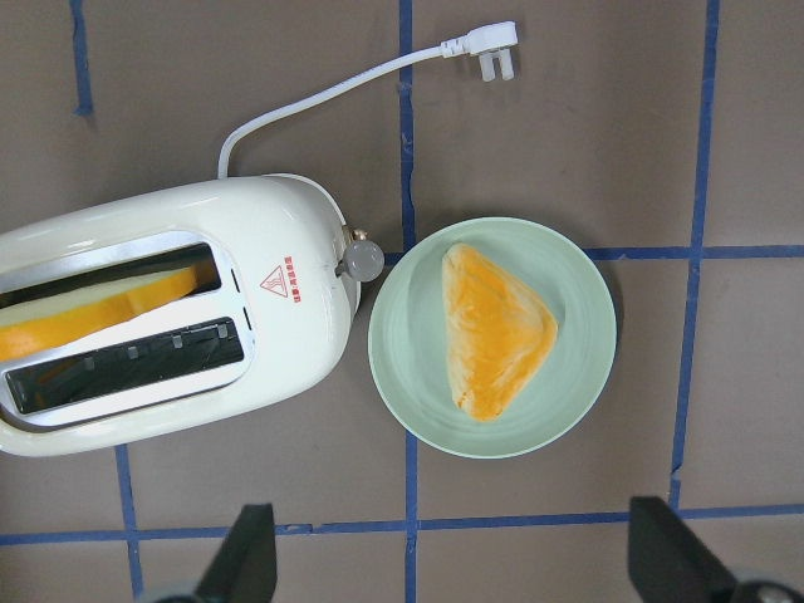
the depth at the round silver knob at pixel (364,259)?
Answer: Its depth is about 32.9 cm.
teleop here, will the round silver knob at pixel (364,259) fit between the pads at 1 cm open?
Answer: nope
